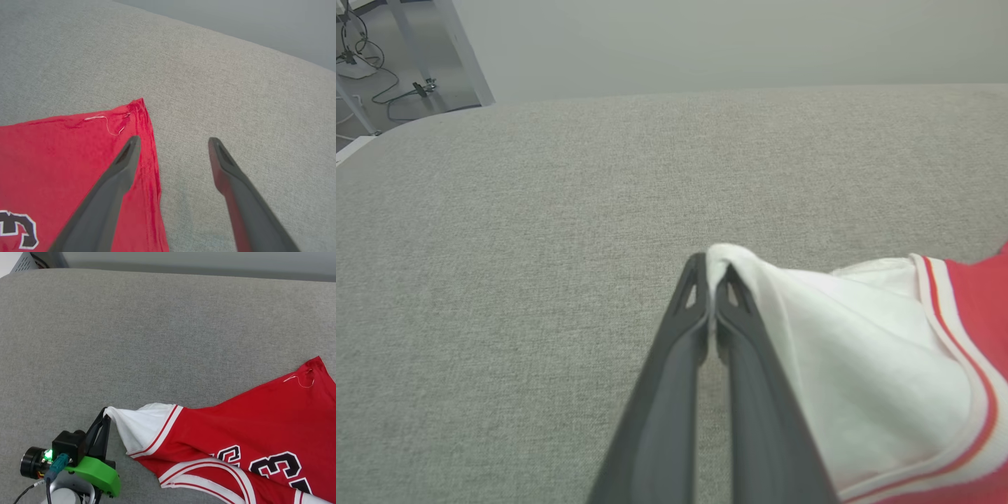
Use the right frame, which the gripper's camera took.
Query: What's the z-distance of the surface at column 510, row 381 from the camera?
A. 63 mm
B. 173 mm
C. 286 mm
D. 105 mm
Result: B.
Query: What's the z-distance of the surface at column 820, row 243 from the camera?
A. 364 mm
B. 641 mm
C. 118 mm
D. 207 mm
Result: D.
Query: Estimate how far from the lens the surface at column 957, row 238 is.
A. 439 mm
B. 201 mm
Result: B.
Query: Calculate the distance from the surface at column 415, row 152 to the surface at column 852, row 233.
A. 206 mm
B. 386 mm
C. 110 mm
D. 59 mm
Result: B.
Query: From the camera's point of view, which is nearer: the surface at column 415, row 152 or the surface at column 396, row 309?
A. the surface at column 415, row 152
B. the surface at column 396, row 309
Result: B.
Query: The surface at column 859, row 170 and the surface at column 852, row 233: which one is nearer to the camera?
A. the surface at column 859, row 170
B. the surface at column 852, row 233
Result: B.
